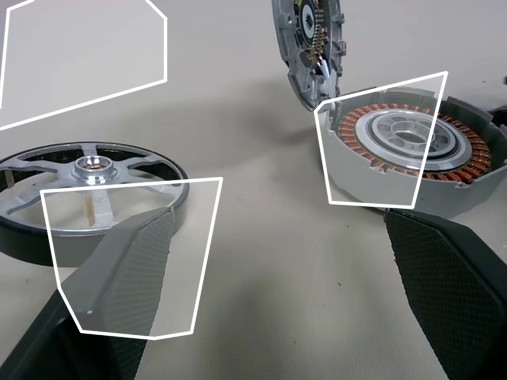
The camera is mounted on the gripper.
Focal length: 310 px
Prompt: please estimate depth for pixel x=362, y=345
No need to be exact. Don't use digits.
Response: Four inches

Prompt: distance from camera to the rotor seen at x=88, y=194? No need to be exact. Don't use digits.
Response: Five inches

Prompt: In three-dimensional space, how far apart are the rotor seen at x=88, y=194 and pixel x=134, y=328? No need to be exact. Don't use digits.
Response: Three inches

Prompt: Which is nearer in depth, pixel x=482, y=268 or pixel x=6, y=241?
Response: Pixel x=482, y=268

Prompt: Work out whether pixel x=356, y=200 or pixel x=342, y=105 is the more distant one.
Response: Pixel x=342, y=105

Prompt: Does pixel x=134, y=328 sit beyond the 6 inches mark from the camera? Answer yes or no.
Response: No

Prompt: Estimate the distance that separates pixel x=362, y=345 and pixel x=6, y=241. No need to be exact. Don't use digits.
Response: Five inches

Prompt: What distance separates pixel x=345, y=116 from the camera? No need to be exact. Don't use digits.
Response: Seven inches

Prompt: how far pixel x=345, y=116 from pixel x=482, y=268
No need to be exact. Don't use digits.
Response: Six inches

